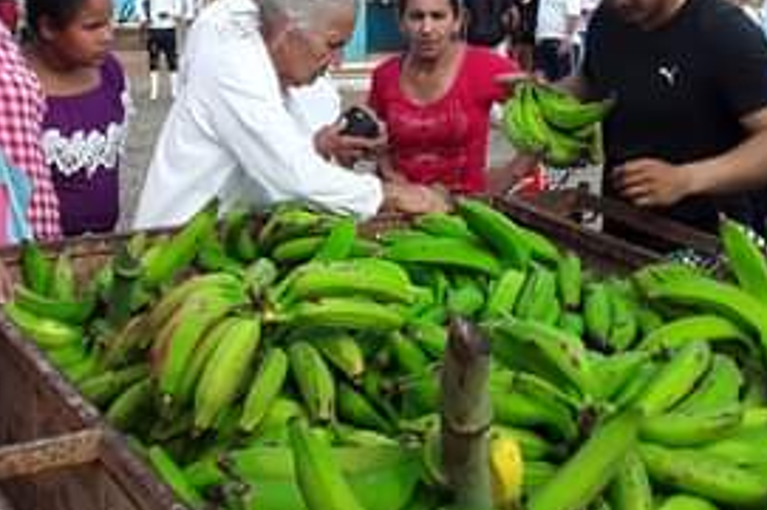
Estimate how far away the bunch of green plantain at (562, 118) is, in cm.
393.6
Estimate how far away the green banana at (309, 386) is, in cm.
215.4
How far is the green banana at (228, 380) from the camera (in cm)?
213.3
